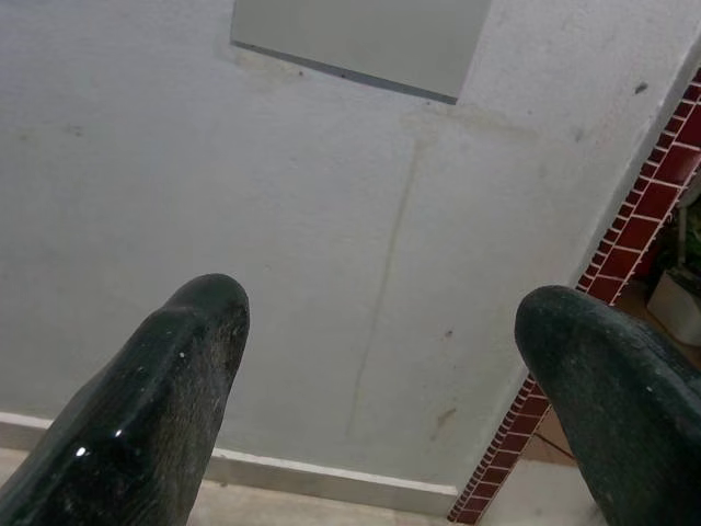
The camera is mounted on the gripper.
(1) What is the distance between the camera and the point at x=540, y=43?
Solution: 560 millimeters
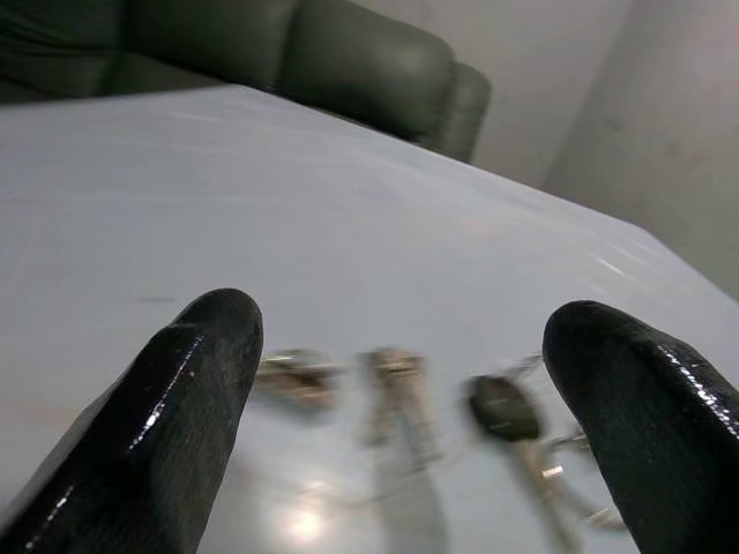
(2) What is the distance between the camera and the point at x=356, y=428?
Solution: 170 millimeters
